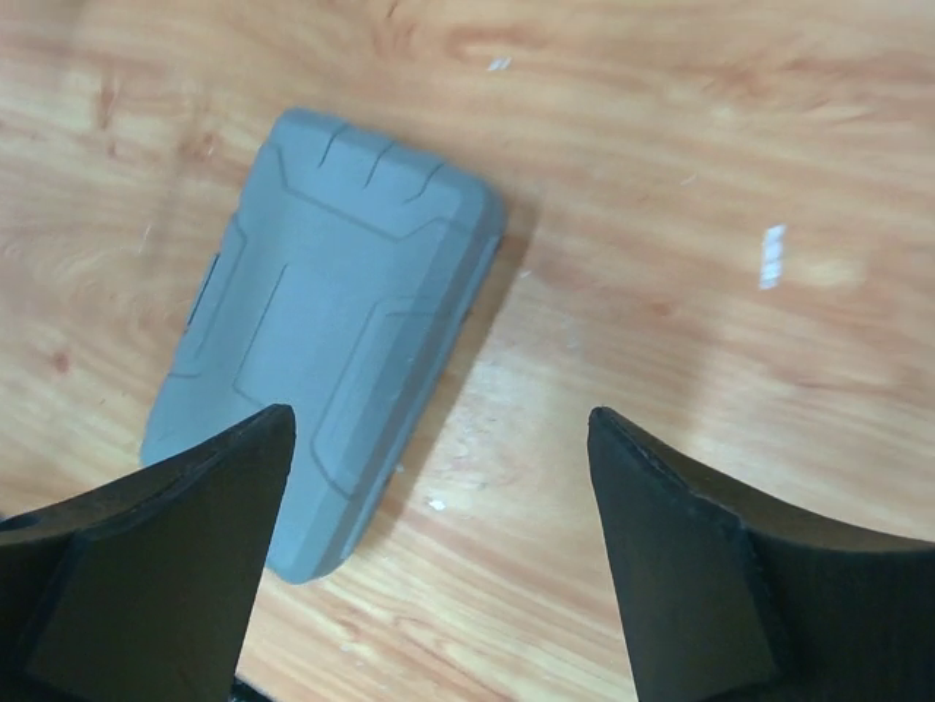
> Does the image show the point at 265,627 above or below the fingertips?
below
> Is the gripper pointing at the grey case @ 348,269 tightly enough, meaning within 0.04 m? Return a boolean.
false
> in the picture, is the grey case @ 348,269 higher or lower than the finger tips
higher
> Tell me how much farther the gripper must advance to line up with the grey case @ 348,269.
10.4 cm
